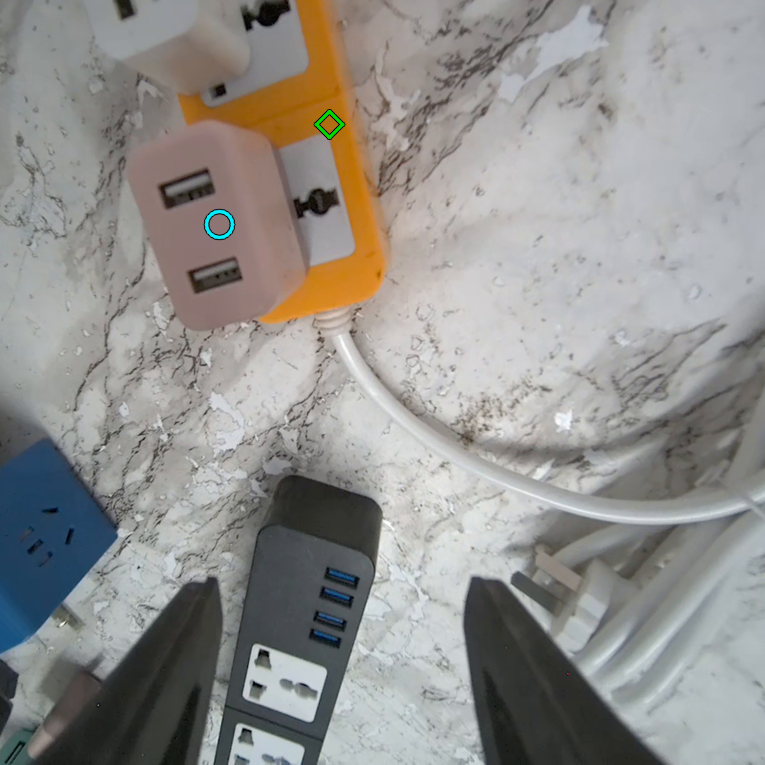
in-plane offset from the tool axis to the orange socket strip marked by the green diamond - 0.001 metres left, then 0.082 metres up.
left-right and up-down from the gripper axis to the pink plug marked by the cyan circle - 0.025 metres left, then 0.065 metres up.
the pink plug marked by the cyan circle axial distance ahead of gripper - 0.039 metres.
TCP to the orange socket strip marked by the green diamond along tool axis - 0.082 metres.
